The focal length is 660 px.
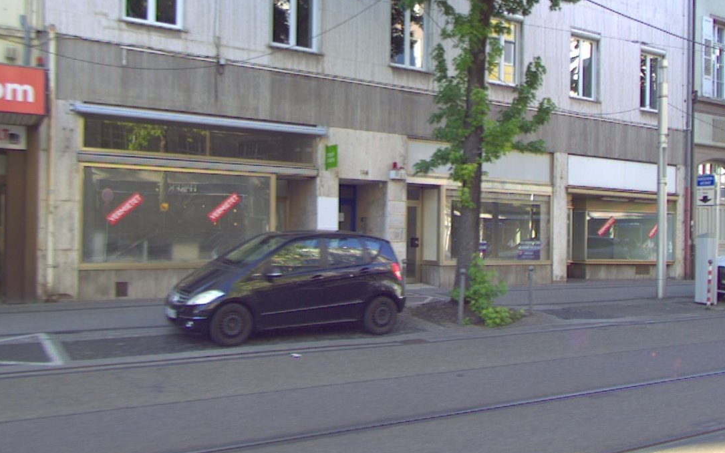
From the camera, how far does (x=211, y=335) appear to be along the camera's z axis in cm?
909

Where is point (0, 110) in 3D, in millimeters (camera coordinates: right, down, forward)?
(-6711, -2057, 12124)

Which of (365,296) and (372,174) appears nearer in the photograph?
(365,296)

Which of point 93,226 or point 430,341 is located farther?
point 93,226

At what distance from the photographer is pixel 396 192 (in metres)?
16.8

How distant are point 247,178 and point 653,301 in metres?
9.85

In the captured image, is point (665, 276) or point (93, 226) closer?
point (93, 226)

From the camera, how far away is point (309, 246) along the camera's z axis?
10562 millimetres

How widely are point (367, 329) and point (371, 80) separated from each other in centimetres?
817

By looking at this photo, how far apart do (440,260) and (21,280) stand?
10047 millimetres

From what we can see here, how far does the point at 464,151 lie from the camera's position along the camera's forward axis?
12.3 meters

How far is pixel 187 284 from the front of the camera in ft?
31.3

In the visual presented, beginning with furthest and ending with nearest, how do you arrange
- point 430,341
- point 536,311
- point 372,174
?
point 372,174
point 536,311
point 430,341

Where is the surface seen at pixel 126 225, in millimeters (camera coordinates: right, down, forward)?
(-5010, -24, 13891)

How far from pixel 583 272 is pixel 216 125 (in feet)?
38.4

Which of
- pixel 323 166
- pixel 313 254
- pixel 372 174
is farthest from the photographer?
pixel 372 174

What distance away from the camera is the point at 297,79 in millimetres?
15349

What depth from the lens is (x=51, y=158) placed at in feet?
41.5

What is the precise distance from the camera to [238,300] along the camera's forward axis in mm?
9572

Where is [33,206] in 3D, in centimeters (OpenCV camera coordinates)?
(-629, -37, 1250)

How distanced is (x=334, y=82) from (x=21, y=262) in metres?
7.86

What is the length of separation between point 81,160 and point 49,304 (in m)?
3.42

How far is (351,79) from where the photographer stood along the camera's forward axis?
16093 mm
